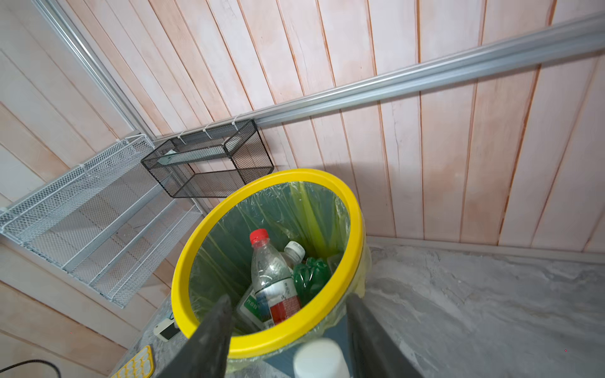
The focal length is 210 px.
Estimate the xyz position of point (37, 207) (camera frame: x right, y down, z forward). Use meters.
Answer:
(-0.538, 0.046, 0.455)

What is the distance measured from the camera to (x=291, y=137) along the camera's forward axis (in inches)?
20.70

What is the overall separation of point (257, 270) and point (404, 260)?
36.5 centimetres

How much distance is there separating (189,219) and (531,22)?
840 mm

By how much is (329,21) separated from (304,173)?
24.2cm

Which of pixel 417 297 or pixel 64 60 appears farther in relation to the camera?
pixel 64 60

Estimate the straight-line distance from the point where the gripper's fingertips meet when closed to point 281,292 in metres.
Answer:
0.23

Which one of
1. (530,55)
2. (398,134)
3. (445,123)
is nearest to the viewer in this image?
(530,55)

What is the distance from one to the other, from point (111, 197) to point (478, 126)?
2.951 ft

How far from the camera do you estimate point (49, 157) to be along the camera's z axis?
53.4 cm

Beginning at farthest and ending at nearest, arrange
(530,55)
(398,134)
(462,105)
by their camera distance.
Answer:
(398,134), (462,105), (530,55)

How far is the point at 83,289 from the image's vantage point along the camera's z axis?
580 mm

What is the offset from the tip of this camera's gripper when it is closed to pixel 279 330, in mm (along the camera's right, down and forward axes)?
(-6, 75, 100)

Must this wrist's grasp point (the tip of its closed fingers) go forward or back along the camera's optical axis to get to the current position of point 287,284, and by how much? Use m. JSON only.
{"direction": "forward", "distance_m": 0.221}

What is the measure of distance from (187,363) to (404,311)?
19.25 inches

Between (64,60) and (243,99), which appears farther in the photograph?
(64,60)

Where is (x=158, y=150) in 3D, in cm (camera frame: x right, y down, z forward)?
(-37.4, -9.5, 61.2)

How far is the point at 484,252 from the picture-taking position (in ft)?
1.50

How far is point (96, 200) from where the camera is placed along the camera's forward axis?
1.969 ft

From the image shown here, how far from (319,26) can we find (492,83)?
282 mm

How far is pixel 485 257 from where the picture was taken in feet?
1.45

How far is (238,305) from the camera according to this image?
1.141 ft

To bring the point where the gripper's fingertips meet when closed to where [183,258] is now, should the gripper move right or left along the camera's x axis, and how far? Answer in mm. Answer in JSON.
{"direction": "left", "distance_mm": 155}

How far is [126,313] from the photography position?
66.3cm

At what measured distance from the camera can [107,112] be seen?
2.074 ft

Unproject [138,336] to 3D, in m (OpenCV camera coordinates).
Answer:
(-0.439, 0.422, 0.626)

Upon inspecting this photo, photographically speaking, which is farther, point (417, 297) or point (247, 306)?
point (417, 297)
